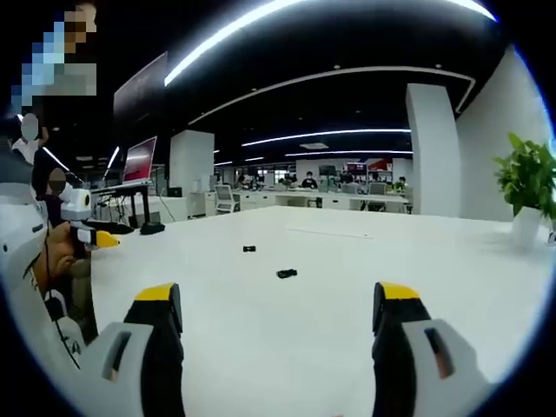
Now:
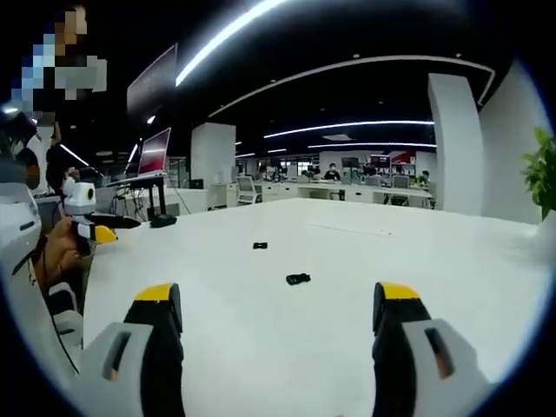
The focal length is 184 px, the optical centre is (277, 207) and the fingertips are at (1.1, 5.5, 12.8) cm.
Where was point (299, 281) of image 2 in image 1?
[289, 278]
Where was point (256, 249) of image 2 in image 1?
[246, 252]
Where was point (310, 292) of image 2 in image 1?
[301, 292]
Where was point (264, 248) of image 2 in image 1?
[253, 251]
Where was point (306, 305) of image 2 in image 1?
[298, 305]
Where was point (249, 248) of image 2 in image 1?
[239, 252]
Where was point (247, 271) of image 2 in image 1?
[238, 273]
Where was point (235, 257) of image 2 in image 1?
[227, 260]
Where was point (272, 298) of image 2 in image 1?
[264, 299]
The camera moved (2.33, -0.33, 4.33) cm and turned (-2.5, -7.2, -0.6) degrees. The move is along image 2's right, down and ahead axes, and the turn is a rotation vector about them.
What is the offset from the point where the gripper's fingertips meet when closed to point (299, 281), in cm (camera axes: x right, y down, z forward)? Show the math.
Match in image 1: (289, 278)
Lens distortion: small
Without the rotation = (289, 278) rotated by (2.5, 7.2, 0.6) degrees = (311, 270)
Disparity in x = 311 − 299 = 12 px
Pixels from centre = 311 − 277 = 34 px
Depth = (focal length × move right − pixels from centre × move ahead) ÷ disparity = (184 × 2.33 − 34 × 4.33) ÷ 12 = (428.72 − 147.22) ÷ 12 = 281.5 ÷ 12 = 23.5 cm
Right of the camera ≈ 3.0 cm
Down from the camera ≈ 10.0 cm
From the fingertips = (right, down, depth) − fingertips = (3.0, 10.0, 23.5) − (1.1, 5.5, 12.8) = (1.9, 4.5, 10.7) cm
Between the fingers? no
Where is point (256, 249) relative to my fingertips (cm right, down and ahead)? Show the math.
Match in image 1: (246, 252)
Lens distortion: small
Without the rotation = (246, 252) rotated by (2.5, 7.2, 0.6) degrees = (269, 243)
Disparity in x = 269 − 256 = 13 px
Pixels from centre = 269 − 277 = -8 px
Depth = (focal length × move right − pixels from centre × move ahead) ÷ disparity = (184 × 2.33 − (-8) × 4.33) ÷ 13 = (428.72 − (-34.64)) ÷ 13 = 463.36 ÷ 13 = 35.6 cm
Right of the camera ≈ -4.1 cm
Down from the camera ≈ 8.3 cm
From the fingertips = (right, down, depth) − fingertips = (-4.1, 8.3, 35.6) − (1.1, 5.5, 12.8) = (-5.2, 2.8, 22.8) cm
Between the fingers? no
